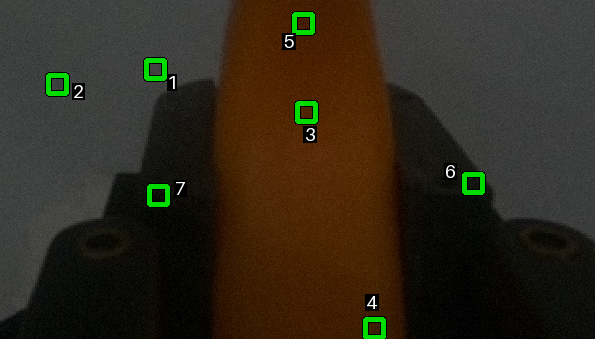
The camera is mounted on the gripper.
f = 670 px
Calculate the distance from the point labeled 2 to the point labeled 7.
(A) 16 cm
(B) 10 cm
A
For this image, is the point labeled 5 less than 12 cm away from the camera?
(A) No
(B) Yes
B
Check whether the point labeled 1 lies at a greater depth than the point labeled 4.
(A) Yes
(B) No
A
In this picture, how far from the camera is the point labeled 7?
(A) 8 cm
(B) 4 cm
A
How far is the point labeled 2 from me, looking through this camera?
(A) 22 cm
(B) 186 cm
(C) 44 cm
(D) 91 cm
A
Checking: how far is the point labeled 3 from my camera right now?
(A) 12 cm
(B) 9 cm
B
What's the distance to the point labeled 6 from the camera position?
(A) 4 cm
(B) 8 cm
B
